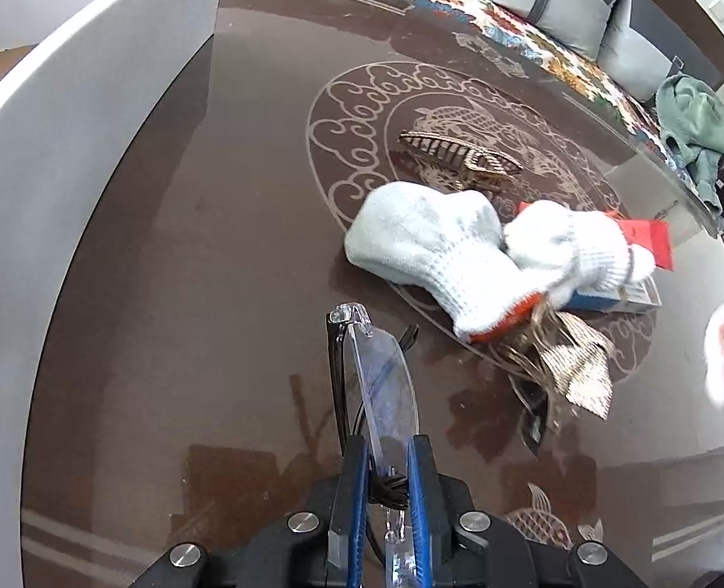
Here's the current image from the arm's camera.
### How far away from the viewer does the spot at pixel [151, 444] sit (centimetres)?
~13.6 cm

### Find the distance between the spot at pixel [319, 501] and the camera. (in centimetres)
~8.3 cm

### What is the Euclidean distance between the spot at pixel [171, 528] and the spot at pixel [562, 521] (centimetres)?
~21.1 cm

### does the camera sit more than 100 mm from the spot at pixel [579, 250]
yes

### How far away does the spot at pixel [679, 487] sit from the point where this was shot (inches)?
~8.9 in

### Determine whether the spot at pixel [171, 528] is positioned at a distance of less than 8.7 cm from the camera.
no

